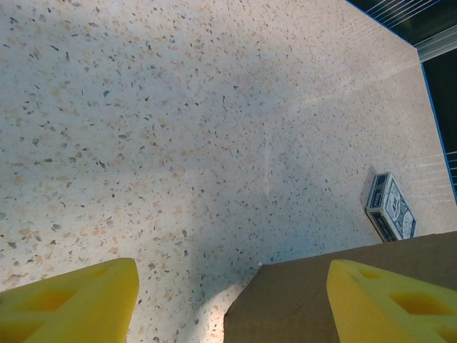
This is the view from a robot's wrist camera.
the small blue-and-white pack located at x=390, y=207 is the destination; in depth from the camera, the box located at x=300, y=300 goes farther
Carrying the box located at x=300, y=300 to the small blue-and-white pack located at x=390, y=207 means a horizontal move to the right in the frame.
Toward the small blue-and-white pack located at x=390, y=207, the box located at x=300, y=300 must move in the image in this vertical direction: up.
